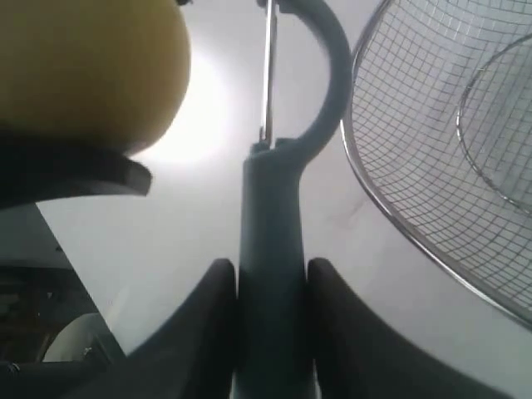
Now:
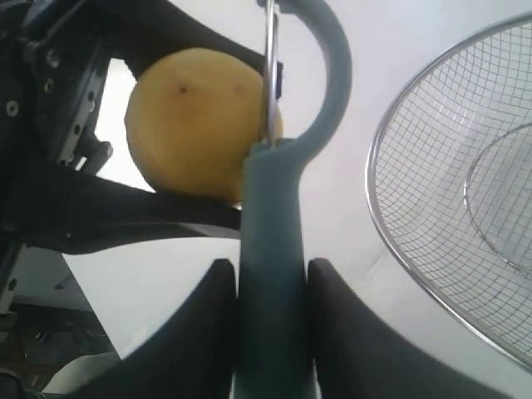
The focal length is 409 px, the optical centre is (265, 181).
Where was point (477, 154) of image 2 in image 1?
[473, 75]
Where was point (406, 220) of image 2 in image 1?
[388, 159]
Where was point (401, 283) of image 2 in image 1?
[386, 229]
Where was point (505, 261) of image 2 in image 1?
[505, 198]
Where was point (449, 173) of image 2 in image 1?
[439, 100]
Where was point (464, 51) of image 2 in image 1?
out of view
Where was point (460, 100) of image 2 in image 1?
[453, 10]
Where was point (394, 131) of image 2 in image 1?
[374, 53]
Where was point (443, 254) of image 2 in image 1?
[432, 195]
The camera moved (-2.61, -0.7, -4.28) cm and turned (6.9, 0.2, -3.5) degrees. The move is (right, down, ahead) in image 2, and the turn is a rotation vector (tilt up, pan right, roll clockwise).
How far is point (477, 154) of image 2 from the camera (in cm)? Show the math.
Same point in image 1: (473, 75)
Lens distortion: small
With the camera's turn undone = (473, 75) rotated by (-6.9, -0.2, 3.5) degrees = (471, 139)
Disparity in y = 139 - 154 = -15 px
Pixels from centre = 139 - 181 = -42 px
Depth = (focal length * move down - pixels from centre * move ahead) / disparity = (409 * (-0.7) - (-42) * (-4.28)) / (-15) = (-286.3 - 179.76) / (-15) = -466.06 / (-15) = 31.1 cm
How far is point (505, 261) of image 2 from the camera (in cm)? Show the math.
Same point in image 1: (505, 198)
Lens distortion: small
With the camera's turn undone = (505, 198) rotated by (-6.9, -0.2, 3.5) degrees = (504, 263)
Disparity in y = 263 - 261 = 2 px, too small to triangulate
Depth ~ 27.4 cm
